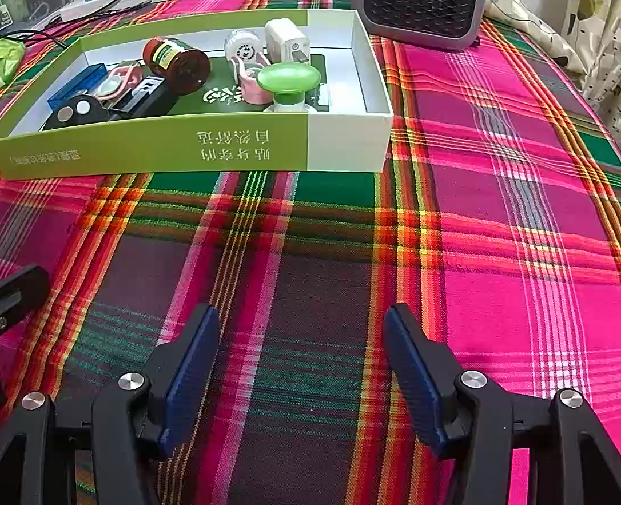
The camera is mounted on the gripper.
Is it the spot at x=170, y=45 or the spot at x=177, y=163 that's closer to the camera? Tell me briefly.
Going with the spot at x=177, y=163.
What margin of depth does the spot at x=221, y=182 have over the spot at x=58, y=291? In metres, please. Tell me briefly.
Around 0.036 m, I think.
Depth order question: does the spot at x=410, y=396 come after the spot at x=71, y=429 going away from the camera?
yes
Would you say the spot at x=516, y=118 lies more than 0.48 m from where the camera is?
no
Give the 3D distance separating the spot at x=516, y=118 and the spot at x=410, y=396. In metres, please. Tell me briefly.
Roughly 0.212 m.
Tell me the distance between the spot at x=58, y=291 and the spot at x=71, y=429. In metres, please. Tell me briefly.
My estimate is 0.093 m.
